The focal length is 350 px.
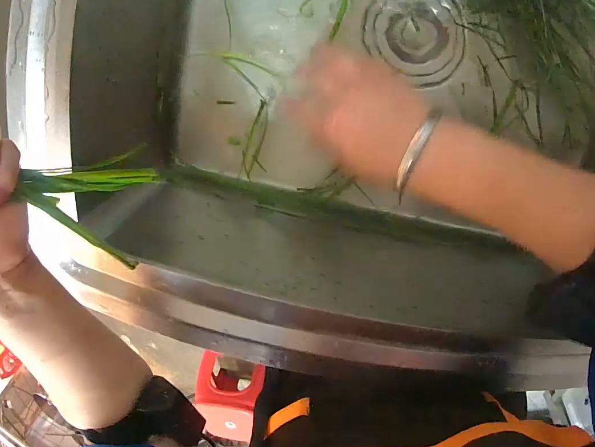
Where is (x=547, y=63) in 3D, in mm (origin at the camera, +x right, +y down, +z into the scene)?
(254, -158, 259)

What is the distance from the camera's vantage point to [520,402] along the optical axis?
34.0 cm

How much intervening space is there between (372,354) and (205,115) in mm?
298

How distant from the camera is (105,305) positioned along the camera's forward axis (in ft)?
0.902

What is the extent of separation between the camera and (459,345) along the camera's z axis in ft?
0.788

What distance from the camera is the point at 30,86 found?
0.195m

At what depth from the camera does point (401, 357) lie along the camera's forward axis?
0.251 meters

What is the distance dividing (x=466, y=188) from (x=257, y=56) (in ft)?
0.841

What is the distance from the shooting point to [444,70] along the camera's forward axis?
1.037ft

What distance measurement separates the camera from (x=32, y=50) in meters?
0.182

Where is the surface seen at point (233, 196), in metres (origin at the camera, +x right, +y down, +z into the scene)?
(-0.067, -0.028, 0.363)

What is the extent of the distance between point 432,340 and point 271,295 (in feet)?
0.413

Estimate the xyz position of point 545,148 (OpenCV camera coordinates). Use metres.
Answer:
(0.266, -0.076, 0.299)

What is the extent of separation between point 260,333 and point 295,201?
15.2cm

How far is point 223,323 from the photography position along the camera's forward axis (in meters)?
0.260

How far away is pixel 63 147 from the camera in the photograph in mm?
217
